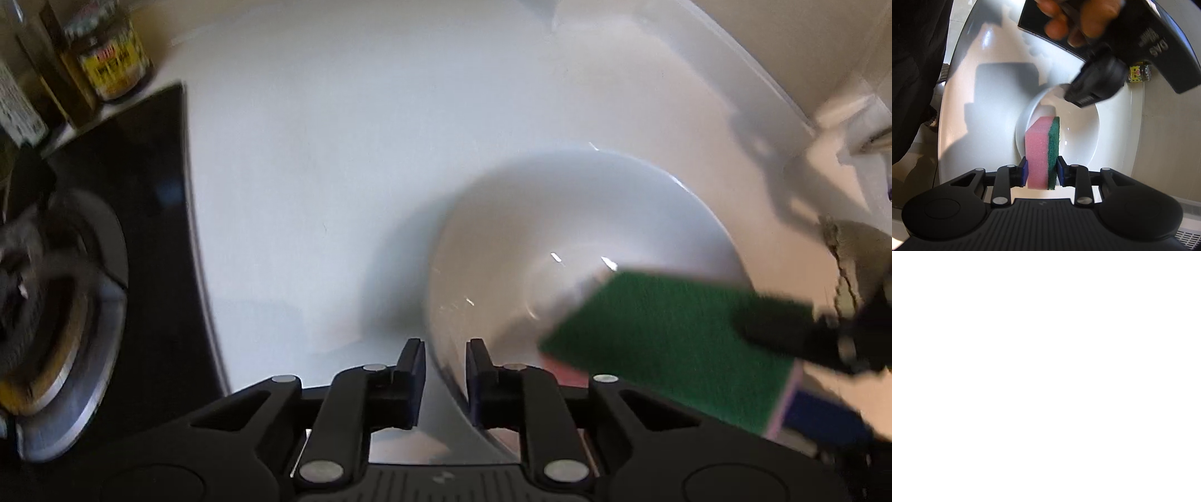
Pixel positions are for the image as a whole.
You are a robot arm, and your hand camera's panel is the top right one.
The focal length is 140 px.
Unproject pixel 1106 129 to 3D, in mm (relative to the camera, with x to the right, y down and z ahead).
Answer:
(158, 0, 355)

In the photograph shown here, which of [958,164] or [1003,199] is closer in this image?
[1003,199]

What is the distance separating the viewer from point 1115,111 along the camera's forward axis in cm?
37.7

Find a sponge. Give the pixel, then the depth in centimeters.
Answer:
(1041, 152), 12.2 centimeters

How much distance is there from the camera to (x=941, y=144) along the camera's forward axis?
15.0 centimetres

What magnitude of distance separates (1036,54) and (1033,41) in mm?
26

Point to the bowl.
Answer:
(1077, 139)

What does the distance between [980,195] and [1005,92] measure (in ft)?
0.510

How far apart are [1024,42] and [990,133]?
153mm

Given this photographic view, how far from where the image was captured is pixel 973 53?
0.157 meters

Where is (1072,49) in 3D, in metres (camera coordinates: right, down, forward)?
(0.053, -0.158, 0.253)

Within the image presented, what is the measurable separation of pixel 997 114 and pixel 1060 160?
0.380 feet

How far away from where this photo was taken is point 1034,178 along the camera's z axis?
0.124 m

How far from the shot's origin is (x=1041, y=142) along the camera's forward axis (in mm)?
121

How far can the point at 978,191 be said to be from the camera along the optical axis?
0.225 feet

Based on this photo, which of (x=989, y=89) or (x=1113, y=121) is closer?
(x=989, y=89)

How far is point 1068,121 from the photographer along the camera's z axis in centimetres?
24.9

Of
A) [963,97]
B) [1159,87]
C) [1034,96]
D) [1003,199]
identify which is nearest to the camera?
[1003,199]

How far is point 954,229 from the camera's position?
3.4 centimetres
